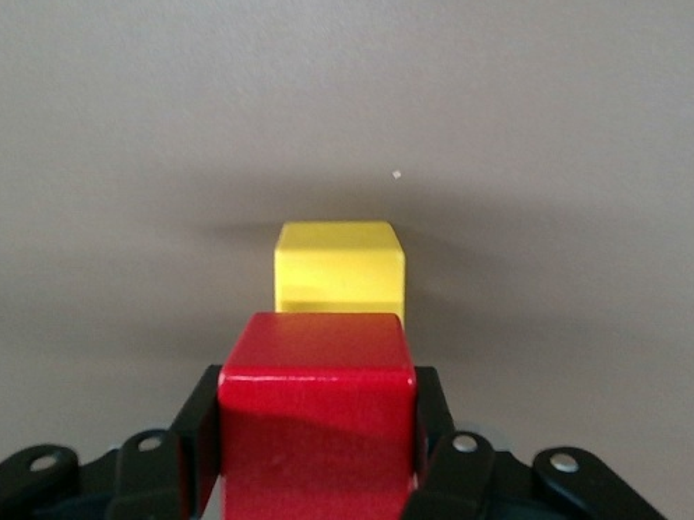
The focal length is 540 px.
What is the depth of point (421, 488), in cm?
9.3
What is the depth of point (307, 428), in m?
0.136
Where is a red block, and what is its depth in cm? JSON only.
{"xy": [316, 408], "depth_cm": 13.6}
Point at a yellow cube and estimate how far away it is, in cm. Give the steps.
Location: (337, 266)
Opposite edges: (274, 273), (405, 273)
Span in the image = 405 - 274 = 131 px
True span ≈ 4.8 cm
Distance from the camera = focal length · true span / span in the image = 540 · 4.8 / 131 = 19.8 cm
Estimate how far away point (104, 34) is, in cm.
23.4
